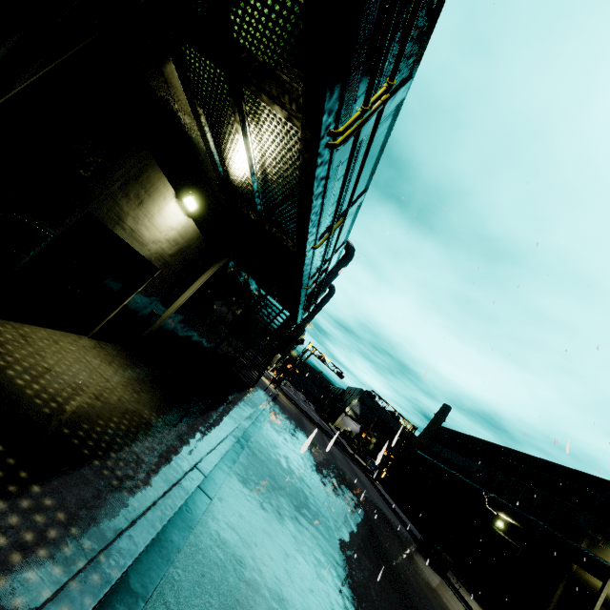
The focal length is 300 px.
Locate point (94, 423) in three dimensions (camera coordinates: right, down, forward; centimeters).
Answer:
(-339, 191, 492)

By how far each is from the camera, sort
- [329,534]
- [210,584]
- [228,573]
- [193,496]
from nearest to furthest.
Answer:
[210,584], [228,573], [193,496], [329,534]

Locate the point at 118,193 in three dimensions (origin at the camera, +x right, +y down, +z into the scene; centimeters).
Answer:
(-333, -199, 546)

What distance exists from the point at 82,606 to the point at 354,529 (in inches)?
503

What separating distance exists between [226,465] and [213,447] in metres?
0.69

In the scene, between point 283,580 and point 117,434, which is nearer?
point 117,434

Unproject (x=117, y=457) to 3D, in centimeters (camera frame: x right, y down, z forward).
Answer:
(-286, 232, 465)

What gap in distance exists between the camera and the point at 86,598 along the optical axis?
8.82ft

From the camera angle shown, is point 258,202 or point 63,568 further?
point 258,202

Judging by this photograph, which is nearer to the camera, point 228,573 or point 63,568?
point 63,568

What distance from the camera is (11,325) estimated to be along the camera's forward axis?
18.0 ft

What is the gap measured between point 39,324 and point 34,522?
475 cm

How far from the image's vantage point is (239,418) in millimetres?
12469

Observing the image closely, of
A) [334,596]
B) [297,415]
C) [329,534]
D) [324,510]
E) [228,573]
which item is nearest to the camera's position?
[228,573]

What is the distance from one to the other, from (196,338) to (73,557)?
11620 millimetres

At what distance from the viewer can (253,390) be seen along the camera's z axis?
23.1m

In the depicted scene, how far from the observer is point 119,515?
376 centimetres

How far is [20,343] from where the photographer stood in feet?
17.1

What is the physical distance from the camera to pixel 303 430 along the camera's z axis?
28.8 m

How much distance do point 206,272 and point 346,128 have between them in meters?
7.86

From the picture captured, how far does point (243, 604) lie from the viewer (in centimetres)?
448

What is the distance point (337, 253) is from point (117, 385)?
2408 centimetres

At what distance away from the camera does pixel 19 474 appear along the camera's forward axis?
10.5ft
